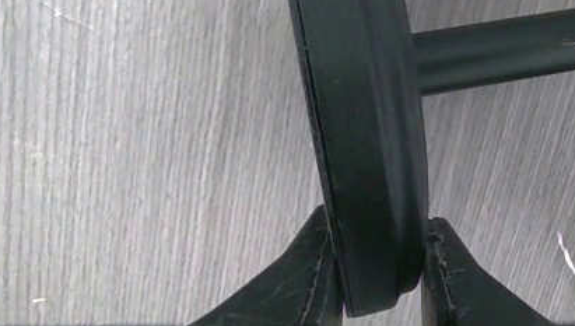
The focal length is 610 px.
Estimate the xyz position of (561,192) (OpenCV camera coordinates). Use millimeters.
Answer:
(110, 12, 228)

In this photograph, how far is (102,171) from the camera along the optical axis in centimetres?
21.7

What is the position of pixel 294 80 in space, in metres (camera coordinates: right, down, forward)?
(0.003, -0.028, 0.208)

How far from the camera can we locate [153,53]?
0.203 metres

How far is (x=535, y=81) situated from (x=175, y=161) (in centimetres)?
13.1

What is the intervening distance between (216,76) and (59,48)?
47 mm

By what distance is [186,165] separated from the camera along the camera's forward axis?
0.714 feet

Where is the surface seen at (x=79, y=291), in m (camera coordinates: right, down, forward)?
(-0.073, 0.046, 0.233)

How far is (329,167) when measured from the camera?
9.8 cm

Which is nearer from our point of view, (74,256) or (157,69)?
(157,69)

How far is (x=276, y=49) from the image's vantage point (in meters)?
0.204

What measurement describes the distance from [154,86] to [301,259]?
115 millimetres

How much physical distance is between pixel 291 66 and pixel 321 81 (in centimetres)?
11.4

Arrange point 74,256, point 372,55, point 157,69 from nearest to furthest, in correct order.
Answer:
point 372,55, point 157,69, point 74,256

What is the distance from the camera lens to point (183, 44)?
20.2 cm

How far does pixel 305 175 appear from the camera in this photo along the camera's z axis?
0.724 ft

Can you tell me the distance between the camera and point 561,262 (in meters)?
0.240

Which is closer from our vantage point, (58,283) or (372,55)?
(372,55)

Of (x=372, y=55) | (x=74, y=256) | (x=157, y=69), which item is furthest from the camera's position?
(x=74, y=256)

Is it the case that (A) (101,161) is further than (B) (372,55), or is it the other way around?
(A) (101,161)

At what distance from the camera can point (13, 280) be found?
0.756ft

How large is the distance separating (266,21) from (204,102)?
34 mm

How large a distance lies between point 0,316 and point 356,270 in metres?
0.174
